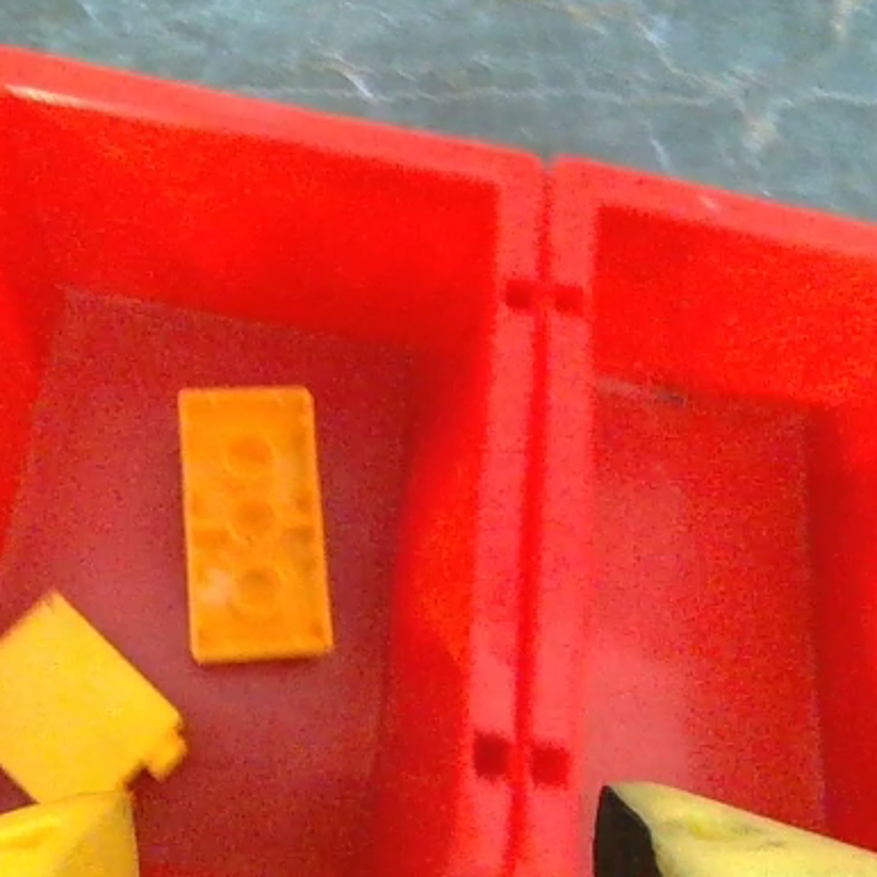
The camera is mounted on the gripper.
Let's figure out how wide the flat yellow brick is. I need it in inches. Answer: 1.2
Estimate the actual length of the flat yellow brick. I need it in inches. Answer: 2.5
